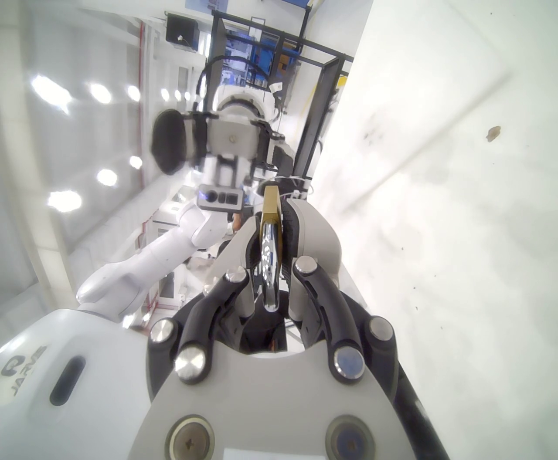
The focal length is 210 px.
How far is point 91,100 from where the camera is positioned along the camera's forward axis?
3.454 m

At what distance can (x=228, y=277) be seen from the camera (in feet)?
0.274

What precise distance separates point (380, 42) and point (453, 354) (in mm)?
504

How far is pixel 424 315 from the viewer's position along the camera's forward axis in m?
0.210

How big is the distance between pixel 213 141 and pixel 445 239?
26.4cm

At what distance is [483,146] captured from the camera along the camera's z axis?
17.8 cm

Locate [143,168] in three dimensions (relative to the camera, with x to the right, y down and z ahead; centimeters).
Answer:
(-318.3, -136.8, 509.3)

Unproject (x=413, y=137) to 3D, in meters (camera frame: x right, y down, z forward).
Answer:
(0.186, -0.114, 0.265)

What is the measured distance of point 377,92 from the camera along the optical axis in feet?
1.176

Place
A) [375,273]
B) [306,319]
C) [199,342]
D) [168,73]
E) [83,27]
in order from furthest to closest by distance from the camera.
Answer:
[168,73] > [83,27] > [375,273] > [306,319] > [199,342]

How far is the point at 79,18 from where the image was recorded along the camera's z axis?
9.164 feet

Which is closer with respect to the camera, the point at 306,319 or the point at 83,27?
the point at 306,319

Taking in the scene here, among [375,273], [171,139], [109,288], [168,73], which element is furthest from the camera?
[168,73]

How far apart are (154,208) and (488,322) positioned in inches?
236.84

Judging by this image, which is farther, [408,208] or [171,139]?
[408,208]

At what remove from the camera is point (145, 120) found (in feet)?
15.163

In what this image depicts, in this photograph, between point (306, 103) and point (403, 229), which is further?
point (306, 103)

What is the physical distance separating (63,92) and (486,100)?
4.852m

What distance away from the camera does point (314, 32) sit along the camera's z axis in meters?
3.603

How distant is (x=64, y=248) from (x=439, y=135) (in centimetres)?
504.3

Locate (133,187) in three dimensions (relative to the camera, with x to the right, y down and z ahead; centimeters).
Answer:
(-334.2, -89.7, 497.8)

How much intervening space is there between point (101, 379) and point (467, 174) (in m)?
0.541

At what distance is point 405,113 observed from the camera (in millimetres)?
286
